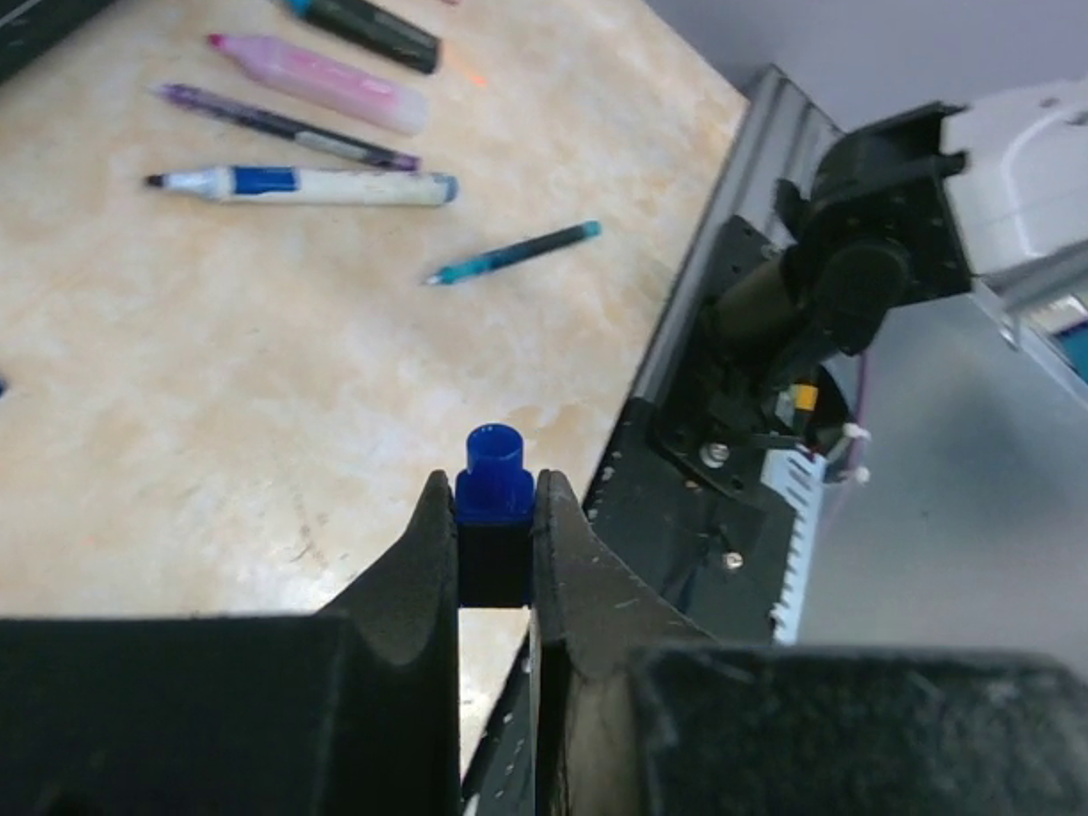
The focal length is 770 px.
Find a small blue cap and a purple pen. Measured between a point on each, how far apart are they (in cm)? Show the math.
Small blue cap: pixel (495, 486), depth ≈ 12.4 cm
Purple pen: pixel (196, 100), depth ≈ 32.0 cm
Difference across the image ≈ 18.7 cm
Depth difference = 32.0 - 12.4 = 19.6 cm
Straight-line distance = √(difference across the image² + depth difference²) = √(18.7² + 19.6²) = 27.1 cm
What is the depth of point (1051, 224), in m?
0.302
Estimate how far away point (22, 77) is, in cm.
29.1
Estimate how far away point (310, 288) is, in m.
0.320
